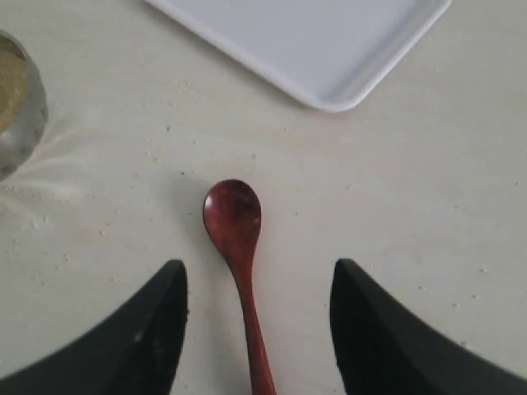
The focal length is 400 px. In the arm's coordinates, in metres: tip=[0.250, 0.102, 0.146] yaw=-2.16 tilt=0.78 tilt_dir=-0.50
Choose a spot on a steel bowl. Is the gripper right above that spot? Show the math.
Steel bowl: pixel (20, 135)
Spot straight below the gripper: (275, 329)
Offset right in the image ≈ -0.168 m
Offset up in the image ≈ 0.119 m
Image right, in the arm's axes = (cos(yaw), sin(yaw)) = (cos(-2.16), sin(-2.16)) = (-0.556, -0.831)
Image up, in the arm's axes = (-sin(yaw), cos(yaw)) = (0.831, -0.556)
Move = offset right * image right + offset up * image up = -0.168 * (-0.556, -0.831) + 0.119 * (0.831, -0.556) = (0.192, 0.073) m
Goal = tip + move = (0.250, 0.102) + (0.192, 0.073) = (0.442, 0.175) m
Length of the move = sqrt(0.192^2 + 0.073^2) = 0.205 m
Lined up (within 0.02 m)? 0.205 >= 0.02, so no
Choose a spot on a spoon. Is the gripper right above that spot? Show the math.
Spoon: pixel (231, 207)
Spot straight below the gripper: (275, 329)
Offset right in the image ≈ -0.028 m
Offset up in the image ≈ 0.076 m
Image right, in the arm's axes = (cos(yaw), sin(yaw)) = (cos(-2.16), sin(-2.16)) = (-0.556, -0.831)
Image up, in the arm's axes = (-sin(yaw), cos(yaw)) = (0.831, -0.556)
Move = offset right * image right + offset up * image up = -0.028 * (-0.556, -0.831) + 0.076 * (0.831, -0.556) = (0.079, -0.019) m
Goal = tip + move = (0.250, 0.102) + (0.079, -0.019) = (0.329, 0.083) m
Length of the move = sqrt(0.079^2 + (-0.019)^2) = 0.081 m
Lined up (within 0.02 m)? 0.081 >= 0.02, so no
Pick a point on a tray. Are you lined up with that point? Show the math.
Tray: pixel (326, 51)
Spot straight below the gripper: (275, 329)
Offset right in the image ≈ 0.047 m
Offset up in the image ≈ 0.231 m
Image right, in the arm's axes = (cos(yaw), sin(yaw)) = (cos(-2.16), sin(-2.16)) = (-0.556, -0.831)
Image up, in the arm's axes = (-sin(yaw), cos(yaw)) = (0.831, -0.556)
Move = offset right * image right + offset up * image up = 0.047 * (-0.556, -0.831) + 0.231 * (0.831, -0.556) = (0.166, -0.167) m
Goal = tip + move = (0.250, 0.102) + (0.166, -0.167) = (0.416, -0.065) m
Length of the move = sqrt(0.166^2 + (-0.167)^2) = 0.235 m
Lined up (within 0.02 m)? 0.235 >= 0.02, so no
